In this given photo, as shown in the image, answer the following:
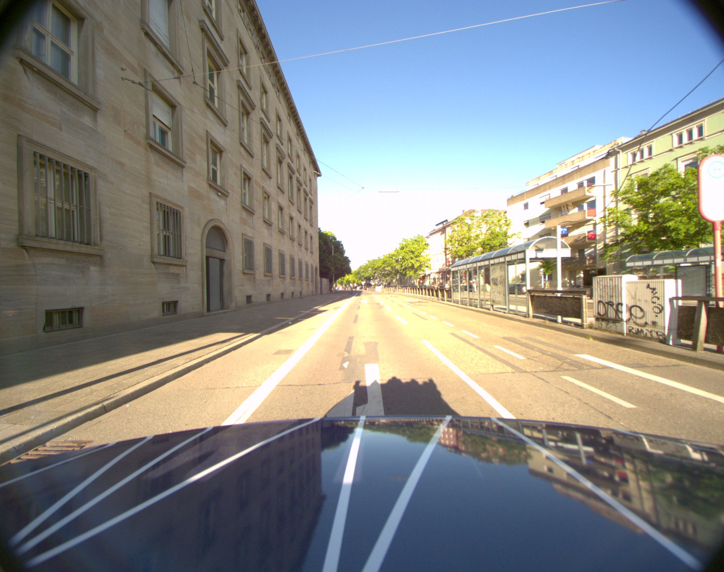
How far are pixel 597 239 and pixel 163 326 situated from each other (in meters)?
41.3

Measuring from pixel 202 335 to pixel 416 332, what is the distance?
7.13m

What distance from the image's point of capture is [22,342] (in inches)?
218

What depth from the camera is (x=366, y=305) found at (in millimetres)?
20372

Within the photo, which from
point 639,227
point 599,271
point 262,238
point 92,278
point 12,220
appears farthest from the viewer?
point 599,271

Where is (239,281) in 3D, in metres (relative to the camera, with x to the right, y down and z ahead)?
(-7.38, -0.41, 15.09)

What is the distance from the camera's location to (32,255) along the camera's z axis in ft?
18.6

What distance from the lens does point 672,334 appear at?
204 inches

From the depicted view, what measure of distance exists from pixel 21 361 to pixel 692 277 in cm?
2644

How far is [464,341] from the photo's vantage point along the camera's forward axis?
725 centimetres

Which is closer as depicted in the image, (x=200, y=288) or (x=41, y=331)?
(x=41, y=331)

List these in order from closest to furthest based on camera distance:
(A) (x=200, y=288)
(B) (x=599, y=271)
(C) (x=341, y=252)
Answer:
(A) (x=200, y=288) → (B) (x=599, y=271) → (C) (x=341, y=252)

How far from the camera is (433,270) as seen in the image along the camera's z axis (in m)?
68.6

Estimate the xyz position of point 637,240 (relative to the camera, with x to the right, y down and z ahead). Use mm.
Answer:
(24292, -4292, 22506)

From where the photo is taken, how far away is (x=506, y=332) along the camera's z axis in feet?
27.0

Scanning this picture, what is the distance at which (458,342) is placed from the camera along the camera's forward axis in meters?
7.01

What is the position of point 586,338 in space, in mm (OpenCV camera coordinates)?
(5717, 1271, 6504)

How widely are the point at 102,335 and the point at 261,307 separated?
10642mm

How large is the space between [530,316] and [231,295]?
1489 centimetres

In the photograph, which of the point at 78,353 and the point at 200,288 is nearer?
the point at 78,353

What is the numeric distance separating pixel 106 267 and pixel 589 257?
40.8 metres

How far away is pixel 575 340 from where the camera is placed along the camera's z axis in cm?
674

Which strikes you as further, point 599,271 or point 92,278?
point 599,271
